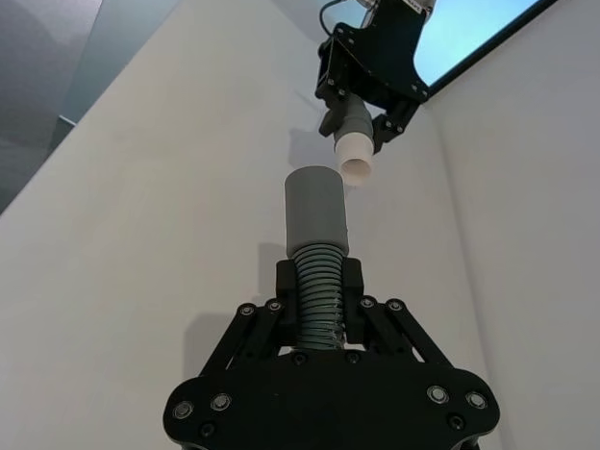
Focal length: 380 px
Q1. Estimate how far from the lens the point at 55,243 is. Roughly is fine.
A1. 20 centimeters

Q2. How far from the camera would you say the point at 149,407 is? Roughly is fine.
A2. 18 centimeters

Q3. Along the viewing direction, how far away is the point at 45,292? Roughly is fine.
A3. 18 centimeters

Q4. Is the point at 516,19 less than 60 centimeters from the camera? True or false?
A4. false

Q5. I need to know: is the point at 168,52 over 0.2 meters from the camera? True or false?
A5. true

